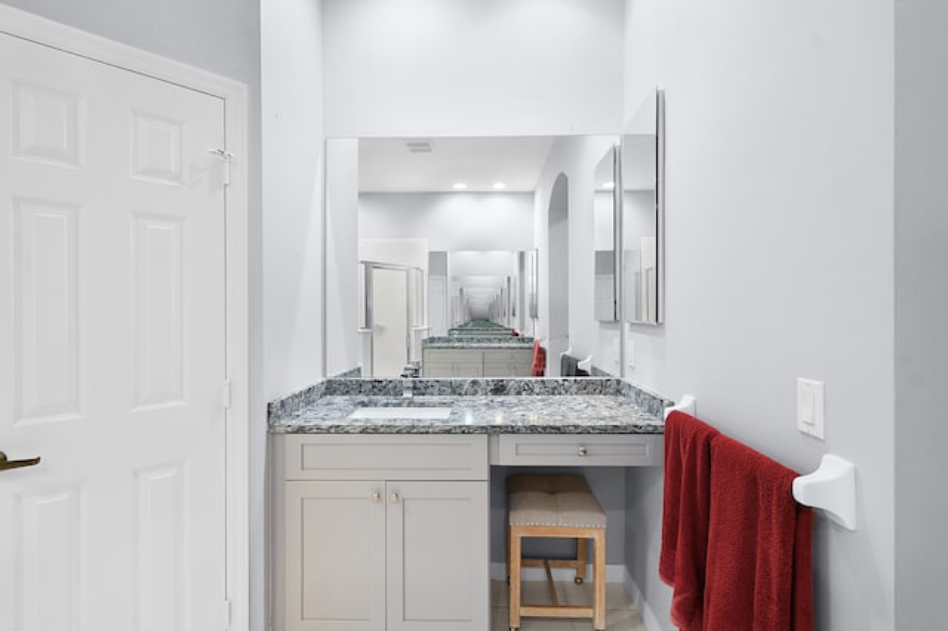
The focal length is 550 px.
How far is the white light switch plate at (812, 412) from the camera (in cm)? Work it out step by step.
Edge pixels: (810, 379), (810, 436)
True size ≈ 11.1 cm
Size in pixels = 436 - 379 = 57 px
Depth = focal length · true size / size in pixels = 550 · 11.1 / 57 = 107.1 cm
